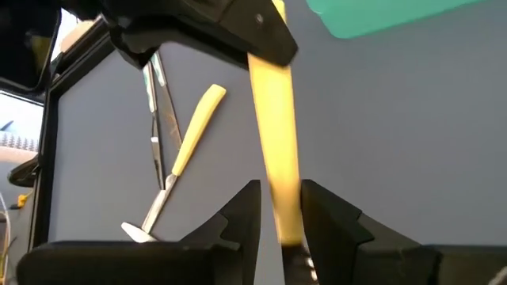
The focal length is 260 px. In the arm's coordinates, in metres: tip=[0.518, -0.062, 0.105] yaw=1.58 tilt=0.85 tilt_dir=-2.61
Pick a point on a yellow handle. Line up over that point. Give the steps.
Yellow handle: pixel (272, 119)
Spot straight below the gripper: (279, 189)
Gap right in the picture ≈ 0.006 m (measured in the arm's xy plane; from this camera angle, the point appears left of the landing spot)
Gap up in the picture ≈ 0.025 m
Picture right, in the arm's axes = (cos(yaw), sin(yaw)) = (cos(1.58), sin(1.58)) = (-0.009, 1.000)
Picture up, in the arm's axes = (-sin(yaw), cos(yaw)) = (-1.000, -0.009)
Move = gap right × picture right + gap up × picture up = 0.006 × (-0.009, 1.000) + 0.025 × (-1.000, -0.009) = (-0.025, 0.006) m
New position = tip + move = (0.518, -0.062) + (-0.025, 0.006) = (0.493, -0.056) m
Length of the move = √((-0.025)² + 0.006²) = 0.026 m
Lined up before the move (within 0.02 m)? 0.026 ≥ 0.02, so no
